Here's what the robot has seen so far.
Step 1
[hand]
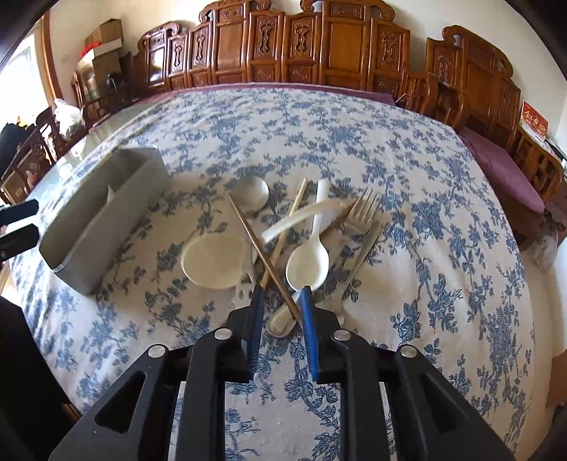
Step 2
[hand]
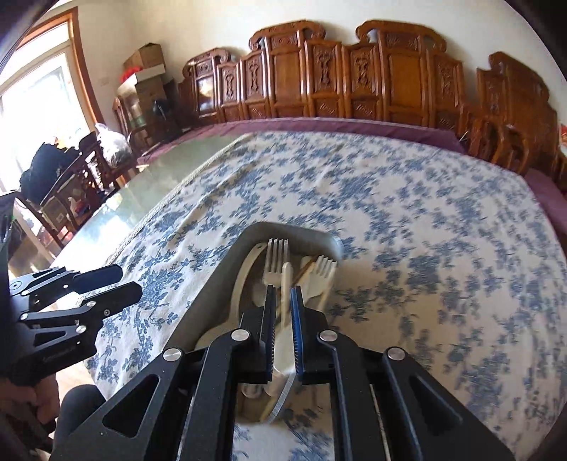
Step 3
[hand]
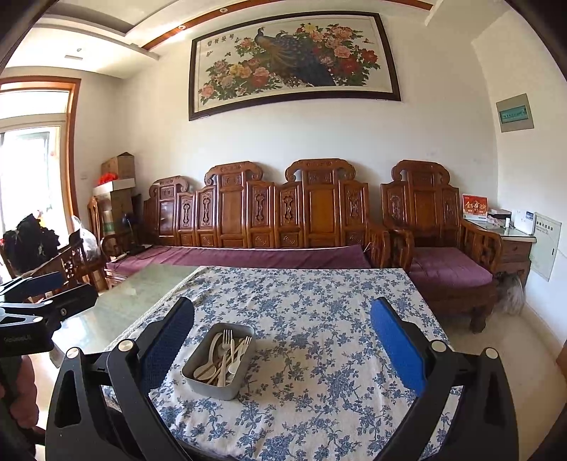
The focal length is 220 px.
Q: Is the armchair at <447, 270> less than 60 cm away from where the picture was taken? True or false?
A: False.
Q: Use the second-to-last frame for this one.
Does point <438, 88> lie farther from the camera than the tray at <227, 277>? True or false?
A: True.
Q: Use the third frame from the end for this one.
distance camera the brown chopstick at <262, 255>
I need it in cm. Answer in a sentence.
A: I'd estimate 18.7 cm.
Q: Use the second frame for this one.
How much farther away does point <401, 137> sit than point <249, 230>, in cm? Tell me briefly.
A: Around 51.9 cm deeper.
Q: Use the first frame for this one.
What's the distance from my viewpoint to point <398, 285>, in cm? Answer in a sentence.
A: The camera is 17.4 cm from point <398, 285>.
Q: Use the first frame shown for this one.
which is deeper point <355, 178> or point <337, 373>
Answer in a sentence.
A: The more distant is point <355, 178>.
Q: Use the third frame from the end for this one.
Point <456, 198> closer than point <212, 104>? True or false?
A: True.
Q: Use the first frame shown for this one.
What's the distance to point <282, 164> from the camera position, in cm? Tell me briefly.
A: Approximately 28.6 cm.
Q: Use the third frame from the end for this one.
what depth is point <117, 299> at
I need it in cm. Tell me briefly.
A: Roughly 16.9 cm from the viewpoint.
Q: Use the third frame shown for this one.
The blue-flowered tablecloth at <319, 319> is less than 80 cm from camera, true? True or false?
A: True.
